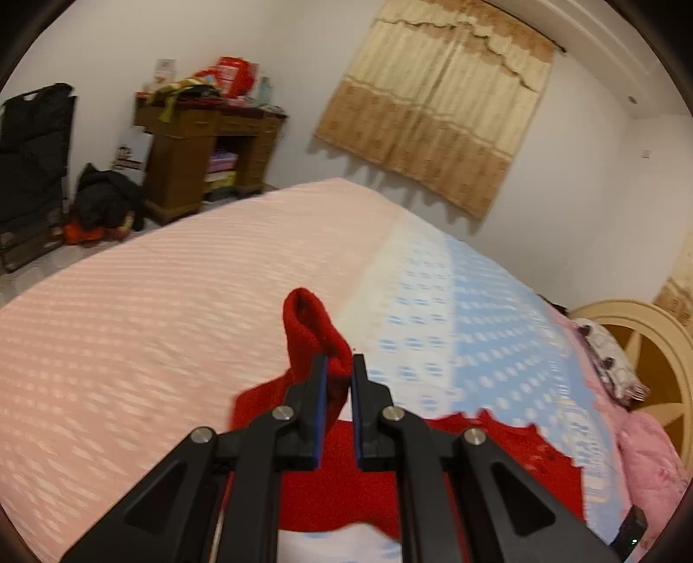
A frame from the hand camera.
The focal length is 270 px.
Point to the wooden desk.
(195, 147)
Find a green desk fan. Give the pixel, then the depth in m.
This image doesn't seem to have a green desk fan in it.
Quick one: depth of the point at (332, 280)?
roughly 0.466m
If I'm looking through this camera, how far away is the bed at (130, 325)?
roughly 0.227m
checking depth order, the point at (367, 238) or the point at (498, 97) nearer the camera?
the point at (367, 238)
